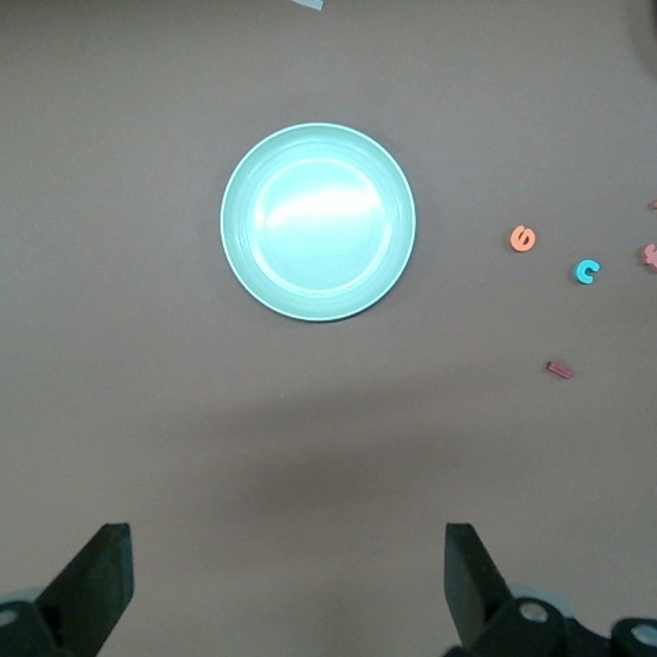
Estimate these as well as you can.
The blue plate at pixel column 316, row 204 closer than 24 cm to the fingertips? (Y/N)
N
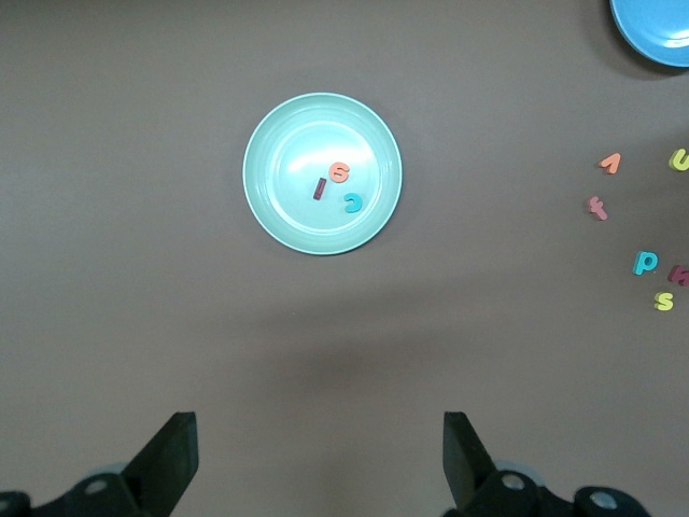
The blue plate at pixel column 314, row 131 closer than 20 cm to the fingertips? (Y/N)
N
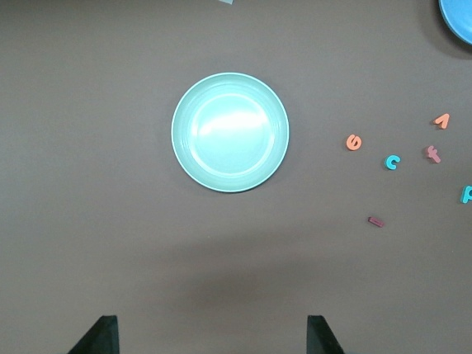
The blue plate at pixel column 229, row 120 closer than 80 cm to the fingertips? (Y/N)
Y
